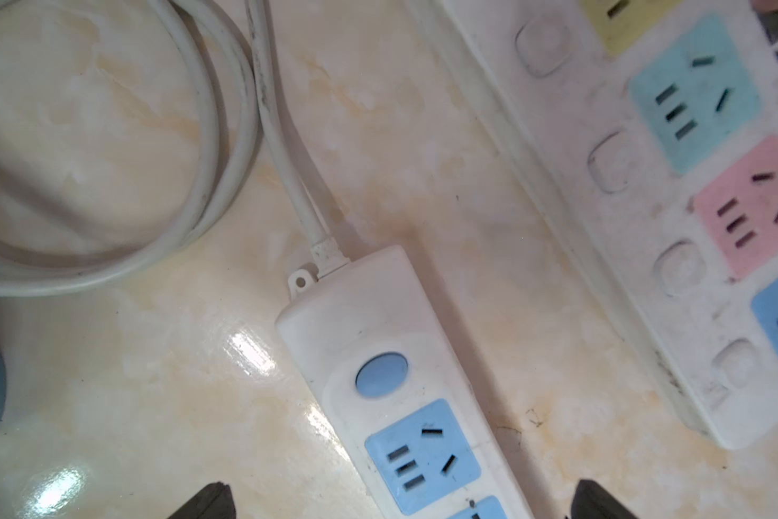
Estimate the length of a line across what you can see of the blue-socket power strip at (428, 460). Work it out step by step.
Actual span: about 5.0 cm
Edge pixels: (368, 490), (489, 430)
Apparent span = sqrt((489 - 368)^2 + (490 - 430)^2) = 135 px
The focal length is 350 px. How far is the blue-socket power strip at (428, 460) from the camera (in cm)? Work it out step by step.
Depth = focal length * actual span / apparent span = 350 * 5.0 / 135 = 13.0 cm
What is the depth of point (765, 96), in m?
0.113
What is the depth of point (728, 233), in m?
0.120
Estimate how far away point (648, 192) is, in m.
0.118
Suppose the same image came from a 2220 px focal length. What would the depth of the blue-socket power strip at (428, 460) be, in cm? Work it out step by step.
Depth = focal length * actual span / apparent span = 2220 * 5.0 / 135 = 82.2 cm
